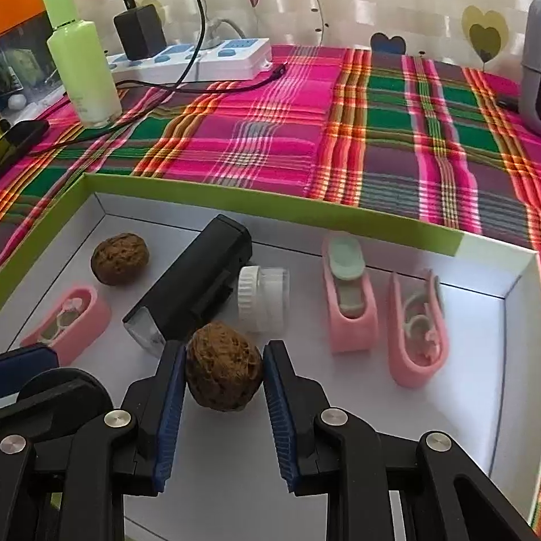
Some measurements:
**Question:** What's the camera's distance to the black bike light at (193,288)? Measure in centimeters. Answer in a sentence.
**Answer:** The estimated depth of the black bike light at (193,288) from the camera is 13.9 centimeters.

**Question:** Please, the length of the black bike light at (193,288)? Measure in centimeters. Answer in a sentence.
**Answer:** The real-world length of the black bike light at (193,288) comes to approximately 6.6 centimeters.

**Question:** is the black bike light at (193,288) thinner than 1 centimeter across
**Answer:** No

